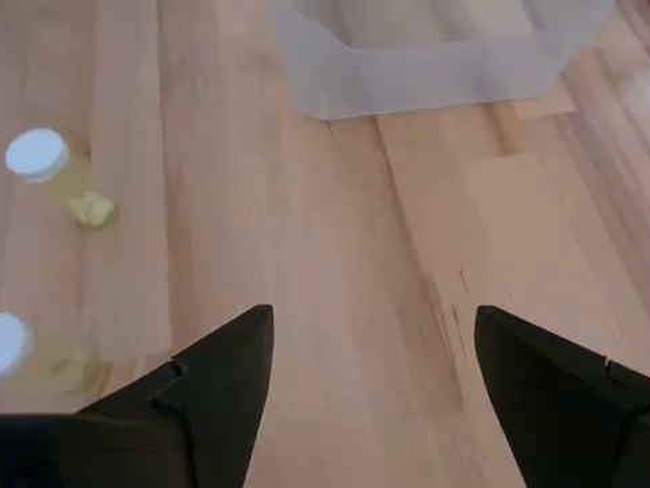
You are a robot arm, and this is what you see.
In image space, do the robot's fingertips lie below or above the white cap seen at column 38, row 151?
below
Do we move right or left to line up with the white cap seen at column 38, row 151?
left
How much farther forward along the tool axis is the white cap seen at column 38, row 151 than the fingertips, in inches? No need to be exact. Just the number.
5
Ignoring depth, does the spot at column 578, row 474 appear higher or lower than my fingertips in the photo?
lower
